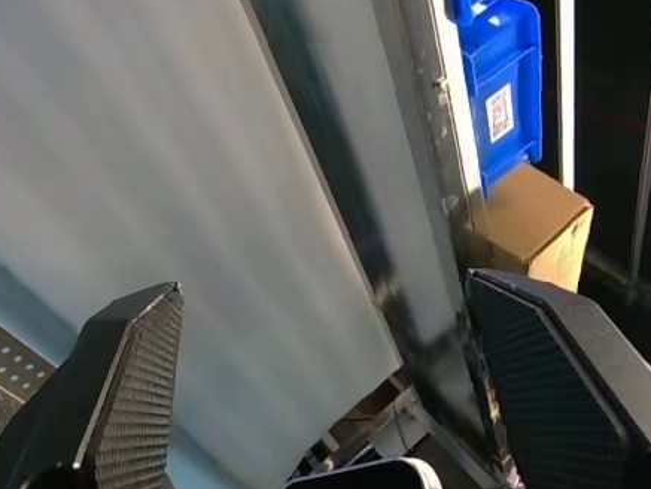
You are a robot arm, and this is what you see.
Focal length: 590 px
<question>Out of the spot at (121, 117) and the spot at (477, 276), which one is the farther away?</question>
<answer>spot at (121, 117)</answer>
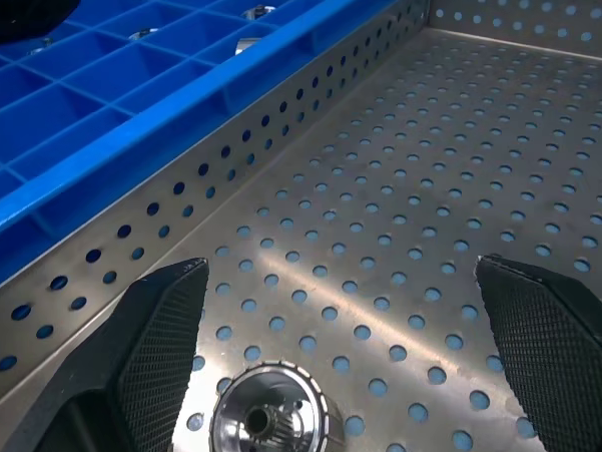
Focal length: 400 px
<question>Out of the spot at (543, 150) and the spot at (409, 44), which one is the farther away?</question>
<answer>spot at (409, 44)</answer>
